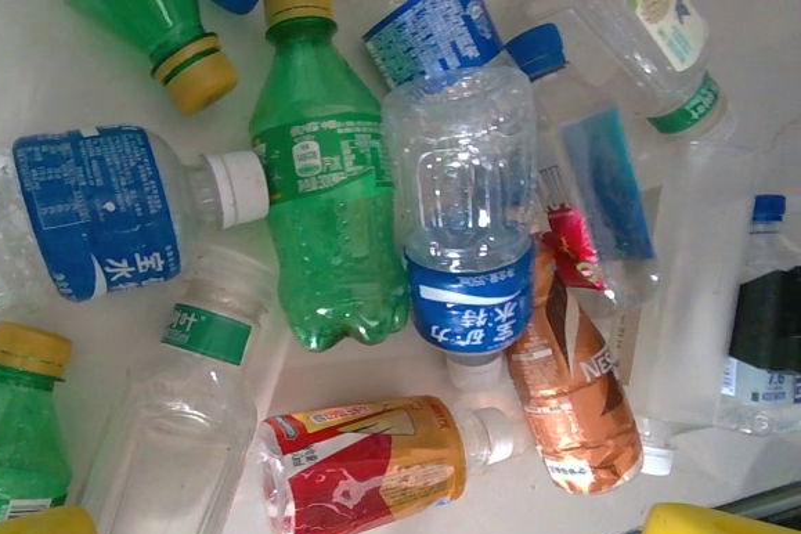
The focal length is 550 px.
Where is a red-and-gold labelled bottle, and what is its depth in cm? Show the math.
Location: (372, 471)
Endpoints: (380, 402), (396, 519)
Apparent size = √((396 - 380)² + (519 - 402)²) = 118 px
Real size ≈ 5.5 cm
Distance from the camera = focal length × real size / apparent size = 550 × 5.5 / 118 = 25.6 cm
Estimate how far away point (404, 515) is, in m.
0.263
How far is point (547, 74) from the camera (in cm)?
28.9
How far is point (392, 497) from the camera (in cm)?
25.0
